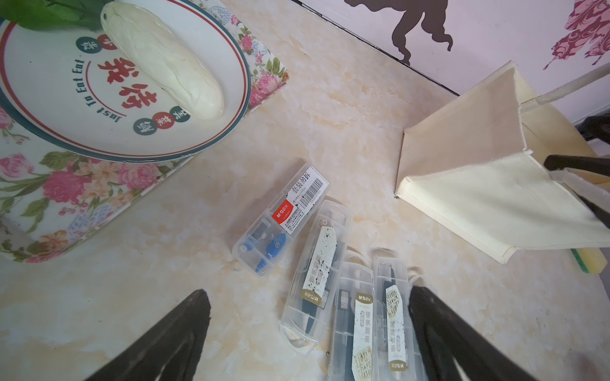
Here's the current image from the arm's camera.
How far is the plate near 66,99 from where the picture was taken?

181 millimeters

how far left-right is the white vegetable near 162,59 relative to the hand

125 millimeters to the left

Forward distance along the gripper's axis, fingertips to the white vegetable near 162,59?

147 millimeters

Should the end effector go left or right so it's aligned with the plate near 66,99?

left

Does the robot need to move its hand up or down, as its camera sees things, to point at the plate near 66,99?

up

